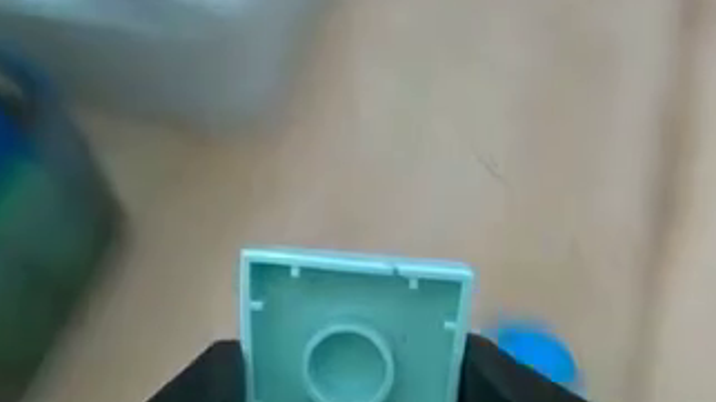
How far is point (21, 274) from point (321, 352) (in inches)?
6.46

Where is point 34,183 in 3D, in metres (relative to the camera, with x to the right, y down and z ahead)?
(-0.104, -0.006, 0.221)

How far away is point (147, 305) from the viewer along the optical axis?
0.257m

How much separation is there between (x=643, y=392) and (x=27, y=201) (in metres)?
0.206

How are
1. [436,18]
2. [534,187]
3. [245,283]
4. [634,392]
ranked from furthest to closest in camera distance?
[436,18], [534,187], [634,392], [245,283]

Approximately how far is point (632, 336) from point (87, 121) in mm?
220

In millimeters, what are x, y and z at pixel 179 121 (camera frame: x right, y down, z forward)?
(-73, -32, 287)

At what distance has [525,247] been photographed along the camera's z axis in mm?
259

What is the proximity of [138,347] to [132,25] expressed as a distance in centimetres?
11.2

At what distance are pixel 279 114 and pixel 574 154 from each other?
0.366ft

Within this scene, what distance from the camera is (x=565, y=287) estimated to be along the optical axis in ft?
0.830

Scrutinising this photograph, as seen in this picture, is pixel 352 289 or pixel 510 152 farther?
pixel 510 152

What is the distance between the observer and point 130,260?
0.264 m

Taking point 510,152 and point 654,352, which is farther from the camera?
point 510,152

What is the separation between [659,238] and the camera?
25.8cm

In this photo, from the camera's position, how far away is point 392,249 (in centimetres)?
26.1

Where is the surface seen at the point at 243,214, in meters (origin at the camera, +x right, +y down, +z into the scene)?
(-0.044, 0.005, 0.270)

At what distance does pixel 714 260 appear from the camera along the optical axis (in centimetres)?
25.4

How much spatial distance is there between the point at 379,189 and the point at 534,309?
0.069m

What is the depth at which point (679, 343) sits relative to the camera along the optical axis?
24.4cm

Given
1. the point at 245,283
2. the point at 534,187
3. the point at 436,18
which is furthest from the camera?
the point at 436,18

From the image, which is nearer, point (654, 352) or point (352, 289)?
point (352, 289)

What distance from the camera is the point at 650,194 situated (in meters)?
0.265
